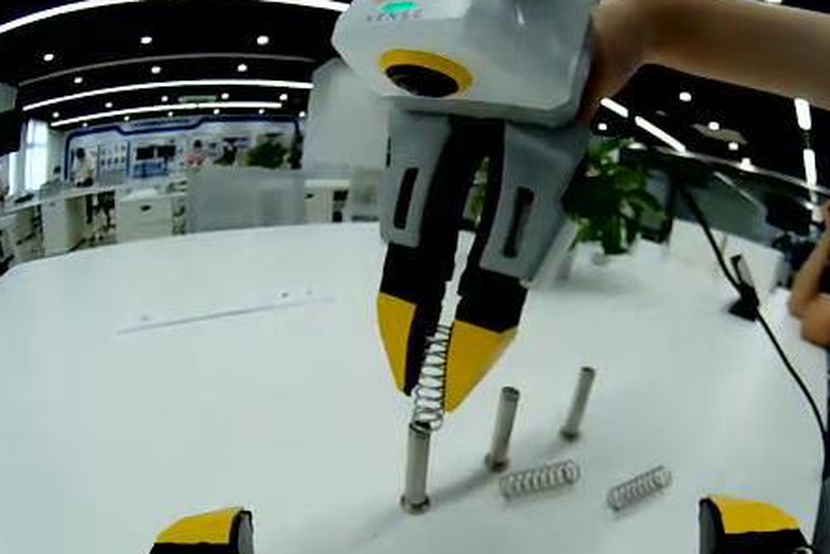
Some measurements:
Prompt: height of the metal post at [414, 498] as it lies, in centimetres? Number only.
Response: 5.9

